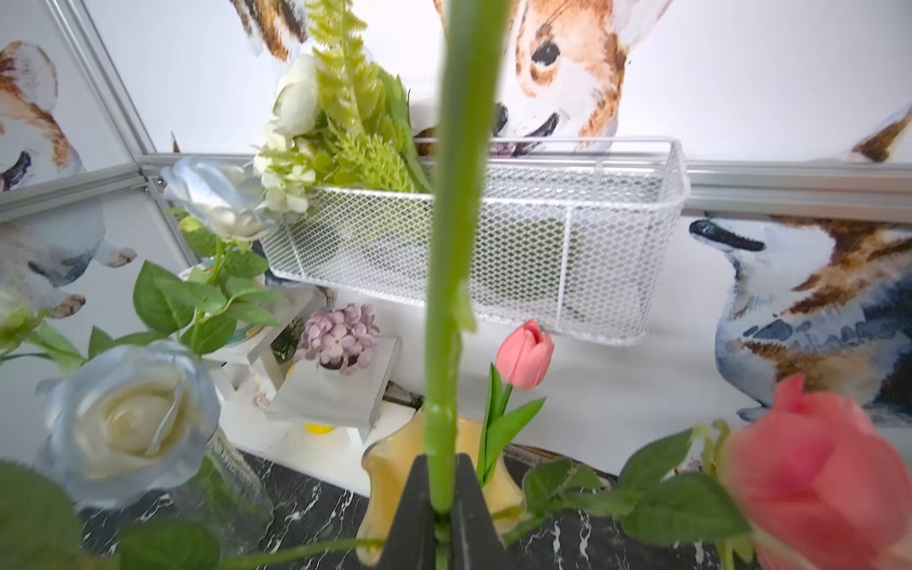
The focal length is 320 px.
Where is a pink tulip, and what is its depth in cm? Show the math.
Location: (527, 349)
Edge pixels: (504, 379), (548, 335)
Apparent size = sqrt((548 - 504)^2 + (379 - 335)^2) = 62 px
Actual size: about 4.4 cm
Depth = focal length * actual size / apparent size = 320 * 4.4 / 62 = 22.7 cm
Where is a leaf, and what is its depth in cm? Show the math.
Location: (685, 509)
Edge pixels: (630, 513), (734, 504)
Apparent size = sqrt((734 - 630)^2 + (513 - 504)^2) = 104 px
Actual size: about 4.4 cm
Depth = focal length * actual size / apparent size = 320 * 4.4 / 104 = 13.5 cm
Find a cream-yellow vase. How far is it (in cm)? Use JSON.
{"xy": [387, 460], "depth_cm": 30.4}
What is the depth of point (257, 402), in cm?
63.2
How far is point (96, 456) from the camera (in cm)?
17.2
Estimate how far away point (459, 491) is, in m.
0.08
